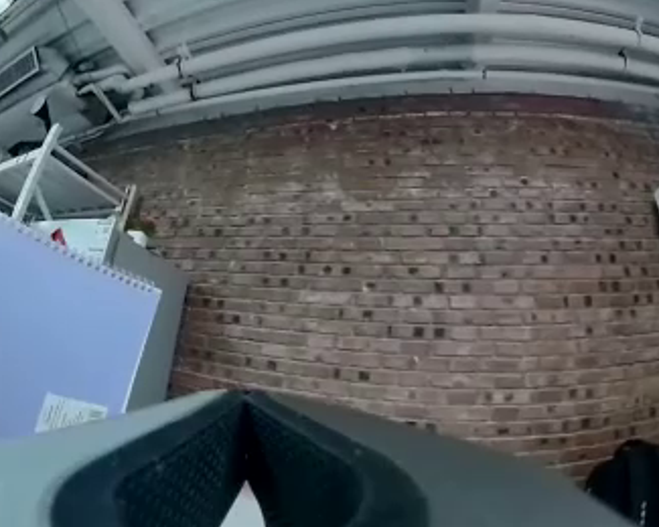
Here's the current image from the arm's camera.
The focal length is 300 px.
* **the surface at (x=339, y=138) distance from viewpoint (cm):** 153.1
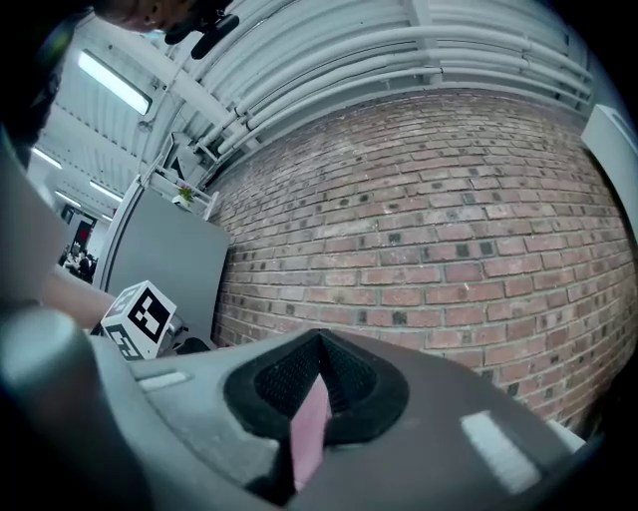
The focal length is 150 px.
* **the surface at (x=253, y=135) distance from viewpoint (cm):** 107.5
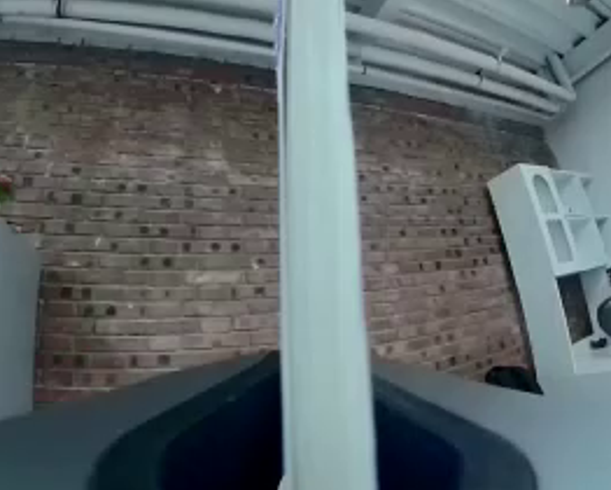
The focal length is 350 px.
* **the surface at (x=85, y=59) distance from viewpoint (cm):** 134.9
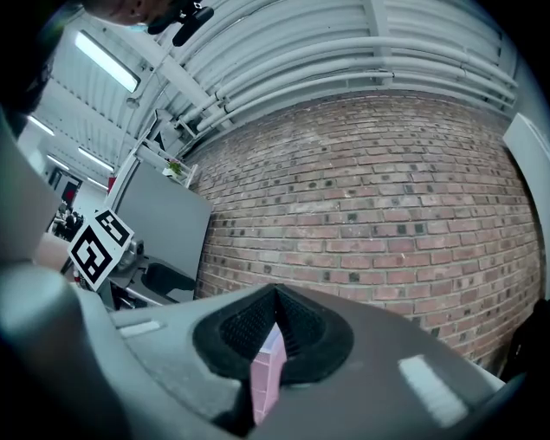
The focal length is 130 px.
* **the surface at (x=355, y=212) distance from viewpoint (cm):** 49.6
